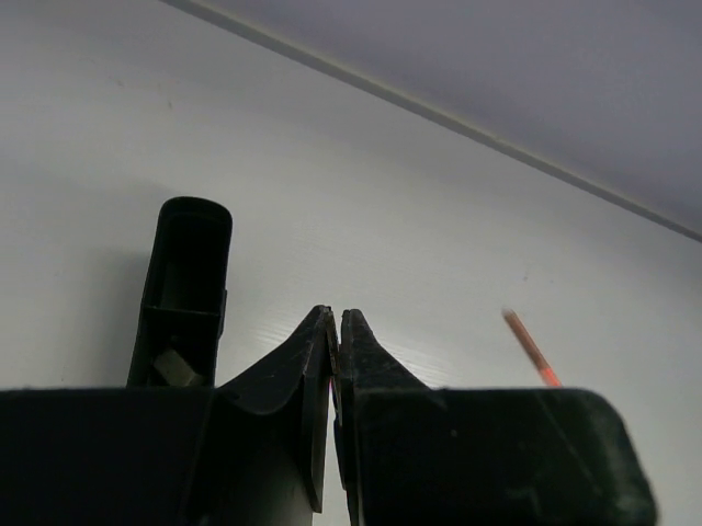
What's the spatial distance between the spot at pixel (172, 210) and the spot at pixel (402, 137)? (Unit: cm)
34.1
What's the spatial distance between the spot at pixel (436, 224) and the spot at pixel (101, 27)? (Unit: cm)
42.7
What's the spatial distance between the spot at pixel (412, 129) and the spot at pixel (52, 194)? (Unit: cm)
41.8
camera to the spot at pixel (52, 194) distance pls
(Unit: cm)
37.1
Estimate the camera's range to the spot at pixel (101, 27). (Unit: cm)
45.1
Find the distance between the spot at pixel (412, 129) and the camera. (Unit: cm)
57.6
